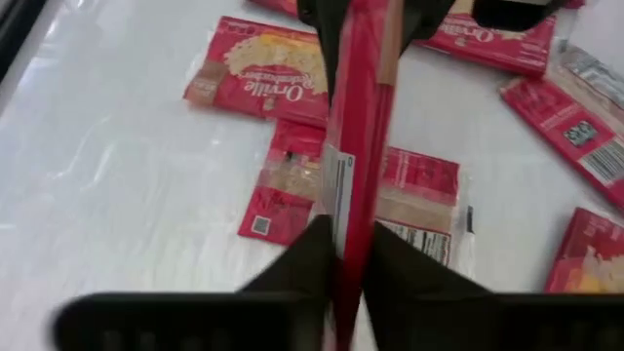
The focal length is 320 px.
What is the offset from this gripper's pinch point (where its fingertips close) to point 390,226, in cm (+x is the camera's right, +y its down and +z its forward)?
(4.8, 1.7, 13.0)

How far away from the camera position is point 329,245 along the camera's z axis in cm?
8.3

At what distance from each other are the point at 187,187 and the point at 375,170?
22.3cm

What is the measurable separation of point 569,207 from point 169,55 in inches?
15.47

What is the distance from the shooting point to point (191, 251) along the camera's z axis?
0.244 meters

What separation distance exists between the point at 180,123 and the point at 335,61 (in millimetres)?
198

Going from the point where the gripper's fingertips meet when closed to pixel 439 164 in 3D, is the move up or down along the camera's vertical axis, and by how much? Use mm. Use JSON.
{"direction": "up", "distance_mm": 31}

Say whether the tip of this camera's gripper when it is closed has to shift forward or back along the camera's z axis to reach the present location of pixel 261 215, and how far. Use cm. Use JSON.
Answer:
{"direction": "forward", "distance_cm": 13.4}

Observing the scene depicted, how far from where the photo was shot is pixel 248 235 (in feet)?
0.796

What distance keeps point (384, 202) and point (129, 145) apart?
229mm

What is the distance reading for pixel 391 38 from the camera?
0.075 m

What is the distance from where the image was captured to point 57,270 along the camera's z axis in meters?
0.239

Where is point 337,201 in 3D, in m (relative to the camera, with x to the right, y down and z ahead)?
(0.006, 0.006, 0.082)

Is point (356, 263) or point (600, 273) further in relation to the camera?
point (600, 273)

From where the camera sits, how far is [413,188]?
24.9cm

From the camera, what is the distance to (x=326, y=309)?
0.084 meters

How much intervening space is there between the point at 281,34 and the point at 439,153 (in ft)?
0.621

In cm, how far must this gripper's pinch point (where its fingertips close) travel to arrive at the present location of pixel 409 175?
16.0

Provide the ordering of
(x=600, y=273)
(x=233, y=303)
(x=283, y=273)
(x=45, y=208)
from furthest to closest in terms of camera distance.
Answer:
(x=45, y=208) → (x=600, y=273) → (x=283, y=273) → (x=233, y=303)

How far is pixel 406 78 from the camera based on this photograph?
306 millimetres

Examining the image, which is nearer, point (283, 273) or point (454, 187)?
point (283, 273)

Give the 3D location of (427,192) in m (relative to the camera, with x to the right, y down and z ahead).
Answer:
(0.089, 0.011, 0.248)

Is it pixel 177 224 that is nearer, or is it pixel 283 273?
pixel 283 273

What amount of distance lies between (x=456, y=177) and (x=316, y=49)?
0.175m

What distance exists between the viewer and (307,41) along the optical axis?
30.7 cm

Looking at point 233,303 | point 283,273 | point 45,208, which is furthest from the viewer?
point 45,208

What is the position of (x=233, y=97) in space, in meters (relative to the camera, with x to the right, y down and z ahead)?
(-0.074, -0.073, 0.287)
